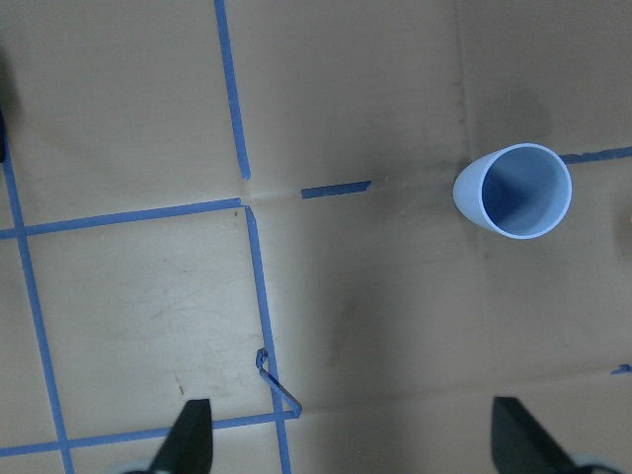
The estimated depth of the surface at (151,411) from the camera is 0.50 meters.
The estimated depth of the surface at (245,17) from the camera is 0.45 meters.
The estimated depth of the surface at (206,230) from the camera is 0.48 meters.
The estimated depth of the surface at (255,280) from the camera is 0.48 meters.
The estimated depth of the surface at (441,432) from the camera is 0.51 meters.
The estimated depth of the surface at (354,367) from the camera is 0.50 meters.
